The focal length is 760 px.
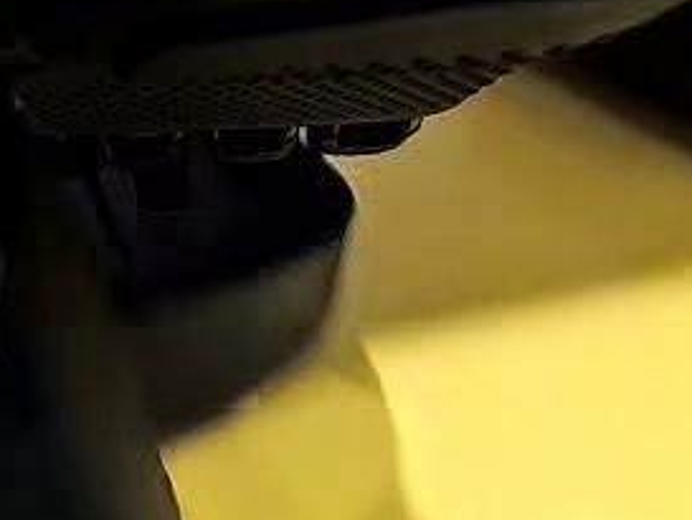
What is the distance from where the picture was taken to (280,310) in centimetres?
13.4

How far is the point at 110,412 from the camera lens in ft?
0.223

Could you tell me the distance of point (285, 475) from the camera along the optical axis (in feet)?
0.576

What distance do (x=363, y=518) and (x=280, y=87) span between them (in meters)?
0.125

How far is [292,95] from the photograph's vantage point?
0.069 m

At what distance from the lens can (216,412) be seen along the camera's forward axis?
0.474ft

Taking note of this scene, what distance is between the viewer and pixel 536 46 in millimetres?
69

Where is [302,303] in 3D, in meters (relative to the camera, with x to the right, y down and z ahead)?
(-0.008, 0.008, 0.141)

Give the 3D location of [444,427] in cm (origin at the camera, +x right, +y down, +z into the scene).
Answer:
(2.3, 4.0, 19.0)

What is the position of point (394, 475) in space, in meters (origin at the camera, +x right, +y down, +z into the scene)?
(0.010, 0.049, 0.178)

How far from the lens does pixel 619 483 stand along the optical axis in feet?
0.590

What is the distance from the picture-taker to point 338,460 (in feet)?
0.590

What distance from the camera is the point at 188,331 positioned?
126 mm
